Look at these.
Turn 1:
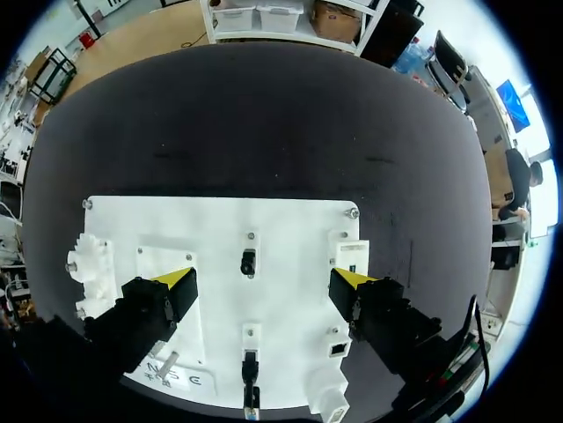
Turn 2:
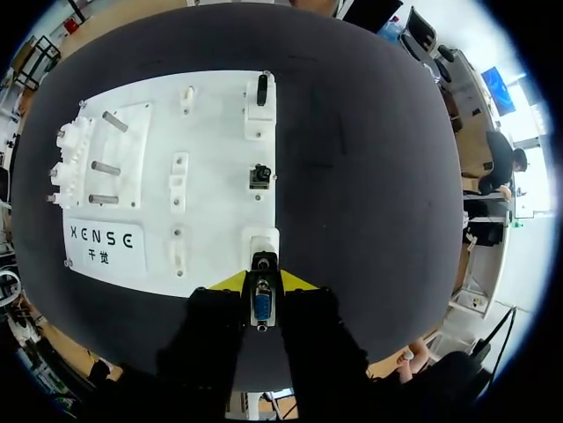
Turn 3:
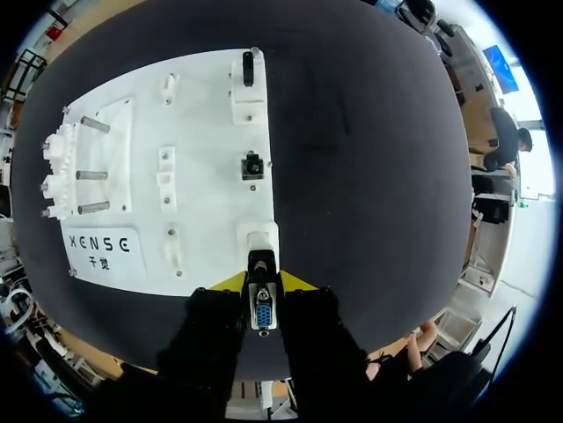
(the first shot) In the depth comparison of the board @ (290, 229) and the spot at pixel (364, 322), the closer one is the spot at pixel (364, 322).
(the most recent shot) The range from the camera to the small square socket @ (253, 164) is 14 cm.
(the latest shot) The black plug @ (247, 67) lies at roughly 11 cm from the camera.
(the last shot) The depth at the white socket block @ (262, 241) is 13 cm.
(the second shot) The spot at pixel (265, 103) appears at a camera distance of 16 cm.
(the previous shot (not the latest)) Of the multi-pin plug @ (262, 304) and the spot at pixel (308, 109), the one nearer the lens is the multi-pin plug @ (262, 304).
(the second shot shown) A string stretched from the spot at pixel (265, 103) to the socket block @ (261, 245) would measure 13 cm.
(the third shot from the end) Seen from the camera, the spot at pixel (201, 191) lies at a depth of 16 cm.
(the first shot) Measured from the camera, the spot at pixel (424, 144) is 18 cm away.
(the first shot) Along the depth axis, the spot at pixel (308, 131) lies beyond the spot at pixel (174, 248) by 3 cm.
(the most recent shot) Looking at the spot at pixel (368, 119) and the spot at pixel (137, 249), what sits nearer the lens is the spot at pixel (137, 249).
